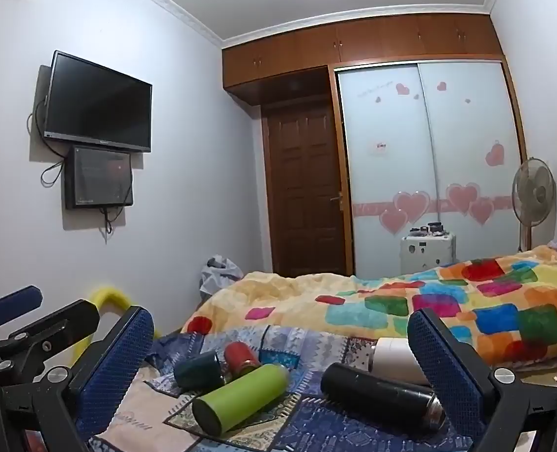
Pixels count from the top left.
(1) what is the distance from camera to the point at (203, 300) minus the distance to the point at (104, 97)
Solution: 0.87 m
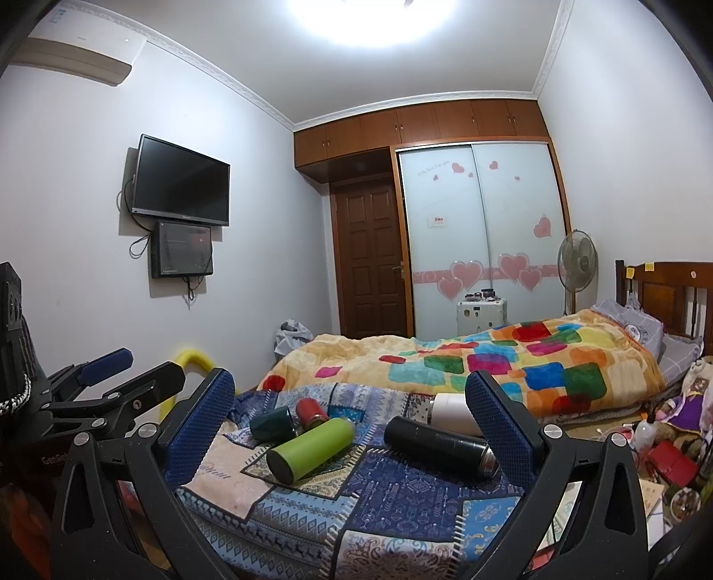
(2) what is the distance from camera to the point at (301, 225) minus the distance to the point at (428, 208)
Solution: 0.46 m
